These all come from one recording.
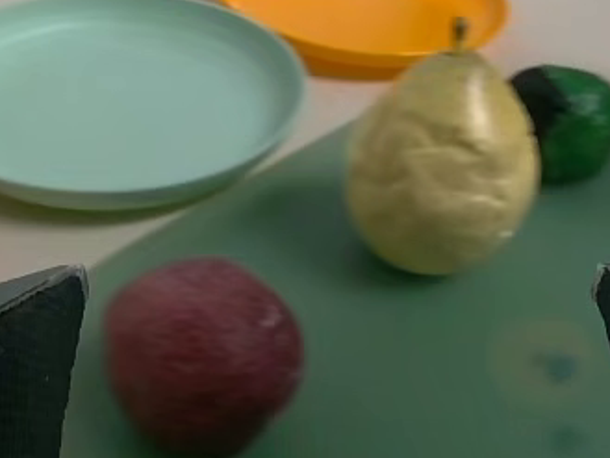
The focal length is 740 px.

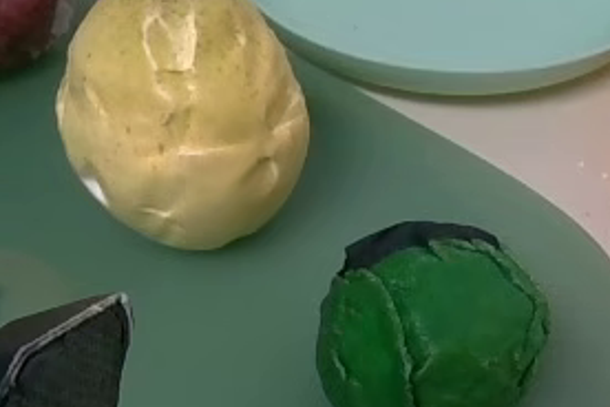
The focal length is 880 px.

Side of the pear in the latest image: left.
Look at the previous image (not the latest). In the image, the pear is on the right.
